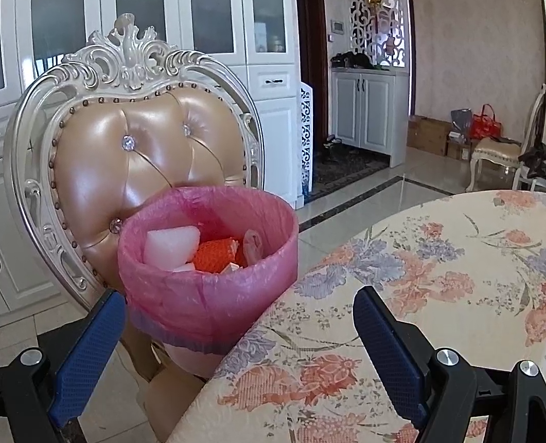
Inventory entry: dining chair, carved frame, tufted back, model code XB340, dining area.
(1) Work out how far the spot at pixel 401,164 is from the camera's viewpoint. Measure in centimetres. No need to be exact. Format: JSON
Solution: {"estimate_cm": 320}
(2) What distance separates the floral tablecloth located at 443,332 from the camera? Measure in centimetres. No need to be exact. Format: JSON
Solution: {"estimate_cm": 27}
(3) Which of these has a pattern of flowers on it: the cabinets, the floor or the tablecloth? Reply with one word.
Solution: Tablecloth
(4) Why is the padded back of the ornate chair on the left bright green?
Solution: The padded back of that chair is actually tan or light brown, not green.
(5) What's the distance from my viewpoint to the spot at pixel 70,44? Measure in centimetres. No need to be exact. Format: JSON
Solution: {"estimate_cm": 95}
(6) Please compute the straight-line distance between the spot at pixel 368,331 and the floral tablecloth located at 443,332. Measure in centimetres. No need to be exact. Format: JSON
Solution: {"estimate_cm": 24}
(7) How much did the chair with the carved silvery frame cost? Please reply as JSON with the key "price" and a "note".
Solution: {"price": null, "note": "The photo can't show what the chair cost."}
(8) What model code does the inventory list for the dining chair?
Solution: Model code XB340
